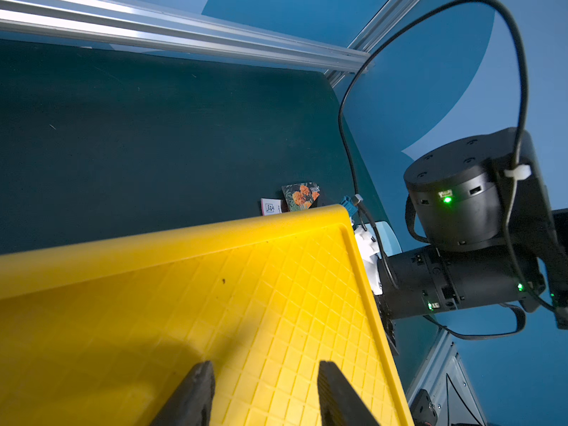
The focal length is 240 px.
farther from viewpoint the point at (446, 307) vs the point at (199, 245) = the point at (446, 307)
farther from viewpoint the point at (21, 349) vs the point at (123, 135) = the point at (123, 135)
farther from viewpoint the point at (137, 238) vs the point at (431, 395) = the point at (431, 395)
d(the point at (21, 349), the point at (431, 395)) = 27.4 inches
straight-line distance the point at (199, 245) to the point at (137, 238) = 1.0 inches
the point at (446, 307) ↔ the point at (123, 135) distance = 15.3 inches
